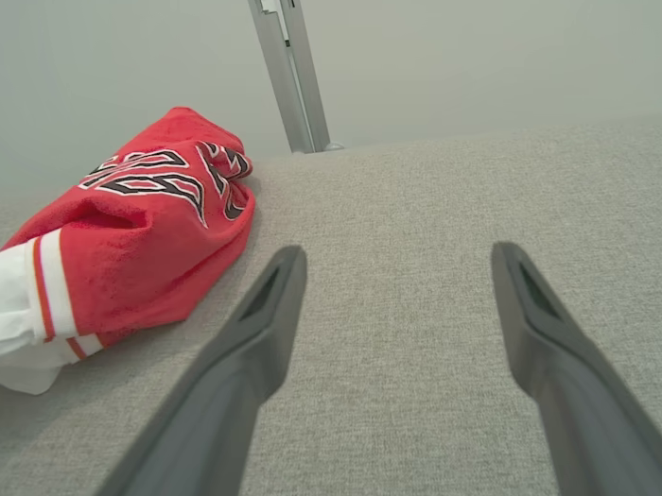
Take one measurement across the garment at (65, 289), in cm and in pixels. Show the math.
Actual span ≈ 7.7 cm
Edge pixels: (21, 227), (106, 346)
Apparent span = √((106 - 21)² + (346 - 227)²) = 146 px
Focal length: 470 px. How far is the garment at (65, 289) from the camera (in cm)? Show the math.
Depth = focal length × actual span / apparent span = 470 × 7.7 / 146 = 24.8 cm
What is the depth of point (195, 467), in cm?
6.0
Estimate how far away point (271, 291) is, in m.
0.092
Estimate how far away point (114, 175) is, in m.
0.271
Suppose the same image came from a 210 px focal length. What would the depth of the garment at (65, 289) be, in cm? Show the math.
Depth = focal length × actual span / apparent span = 210 × 7.7 / 146 = 11.1 cm
